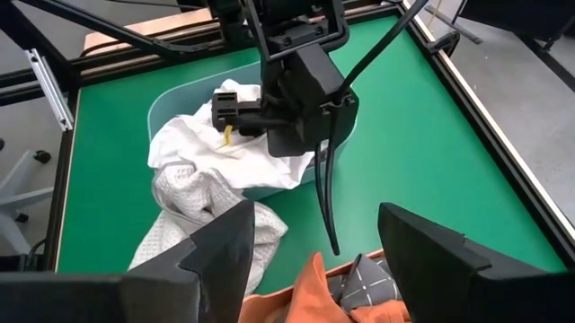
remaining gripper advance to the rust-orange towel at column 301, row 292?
141 mm.
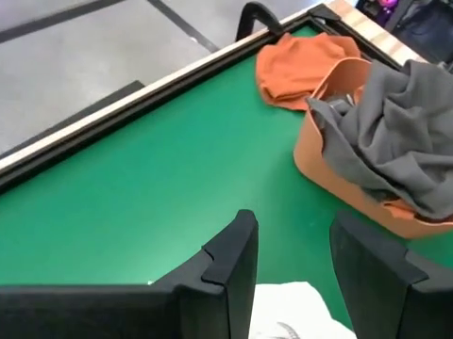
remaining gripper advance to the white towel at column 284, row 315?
120 mm.
